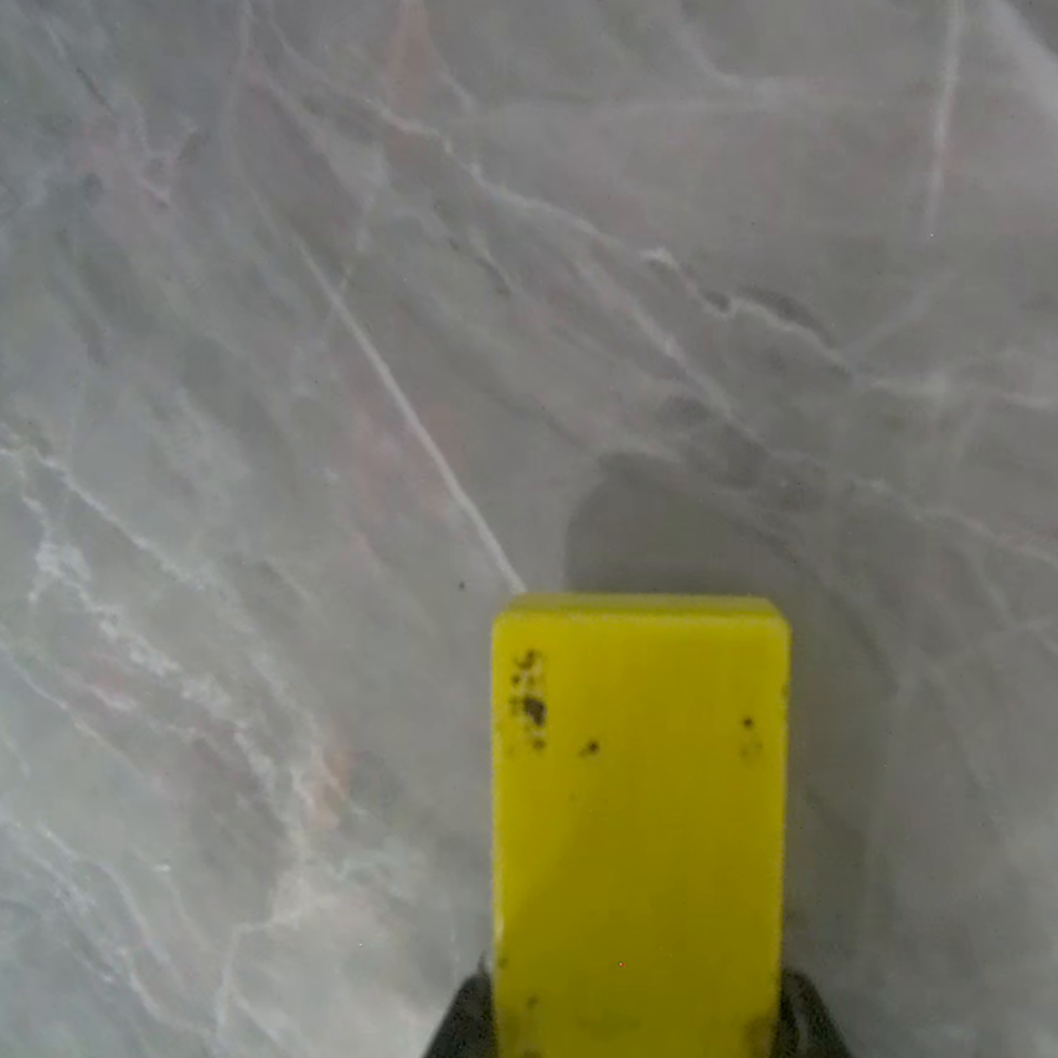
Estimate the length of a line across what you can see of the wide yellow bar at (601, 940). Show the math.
Physical span ≈ 2.6 cm
Edge pixels: (494, 940), (779, 940)
Span in the image = 779 - 494 = 285 px
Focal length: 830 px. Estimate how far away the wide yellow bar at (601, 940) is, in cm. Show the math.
Distance = focal length × physical span / span in the image = 830 × 2.6 / 285 = 7.6 cm
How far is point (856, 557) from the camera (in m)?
0.089
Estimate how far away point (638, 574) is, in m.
0.095
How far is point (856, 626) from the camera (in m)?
0.090
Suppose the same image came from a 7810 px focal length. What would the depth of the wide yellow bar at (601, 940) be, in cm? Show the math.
Distance = focal length × physical span / span in the image = 7810 × 2.6 / 285 = 71.2 cm
